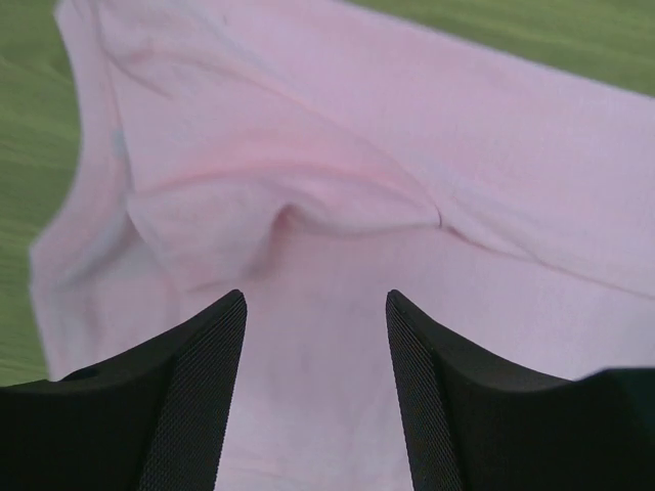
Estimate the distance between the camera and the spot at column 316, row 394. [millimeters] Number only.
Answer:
245
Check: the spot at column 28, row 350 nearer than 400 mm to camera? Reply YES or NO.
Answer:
YES
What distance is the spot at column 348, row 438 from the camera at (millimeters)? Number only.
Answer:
249
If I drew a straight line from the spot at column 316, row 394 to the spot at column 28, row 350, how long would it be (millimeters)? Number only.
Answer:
168
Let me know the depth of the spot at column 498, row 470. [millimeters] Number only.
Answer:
57
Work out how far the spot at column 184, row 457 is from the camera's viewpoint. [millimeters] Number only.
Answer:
88
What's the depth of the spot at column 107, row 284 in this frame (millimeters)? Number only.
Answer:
228
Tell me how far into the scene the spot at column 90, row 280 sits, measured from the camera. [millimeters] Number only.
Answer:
226
